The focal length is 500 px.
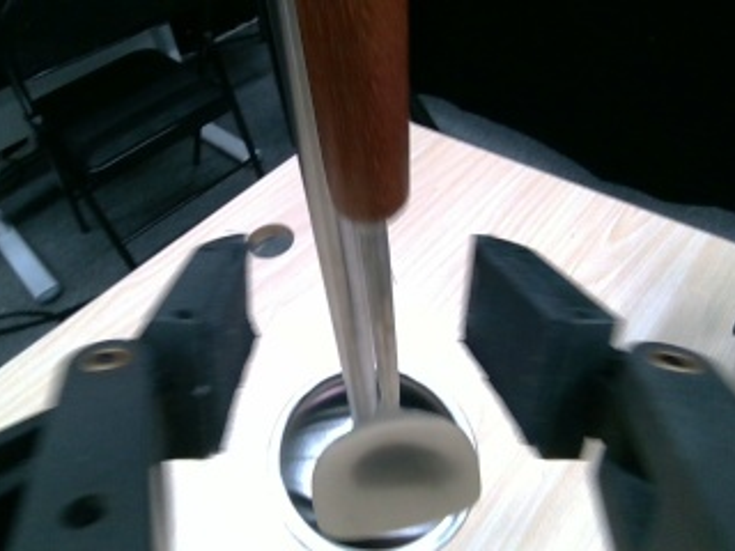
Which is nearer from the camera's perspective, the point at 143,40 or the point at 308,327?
the point at 308,327

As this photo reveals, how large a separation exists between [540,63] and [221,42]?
59.95 inches

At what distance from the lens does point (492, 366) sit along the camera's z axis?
0.331ft

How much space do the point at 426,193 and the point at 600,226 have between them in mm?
169

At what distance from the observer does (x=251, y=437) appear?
0.369 m

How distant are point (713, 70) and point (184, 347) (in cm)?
125.0

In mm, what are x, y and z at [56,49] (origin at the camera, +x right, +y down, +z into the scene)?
(-612, -446, 919)

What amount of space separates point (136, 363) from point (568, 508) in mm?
334

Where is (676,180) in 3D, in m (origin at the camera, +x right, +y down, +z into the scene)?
(0.720, -0.224, 1.226)

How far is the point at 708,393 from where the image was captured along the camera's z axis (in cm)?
7.0

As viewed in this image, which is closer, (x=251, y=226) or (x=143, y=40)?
(x=251, y=226)

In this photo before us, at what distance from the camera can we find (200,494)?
0.341 metres

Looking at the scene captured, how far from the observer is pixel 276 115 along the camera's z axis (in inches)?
72.39

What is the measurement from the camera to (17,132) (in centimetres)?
138.1

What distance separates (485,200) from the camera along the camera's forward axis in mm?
523

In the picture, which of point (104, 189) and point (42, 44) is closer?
point (42, 44)

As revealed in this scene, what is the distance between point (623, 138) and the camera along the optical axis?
4.045 ft
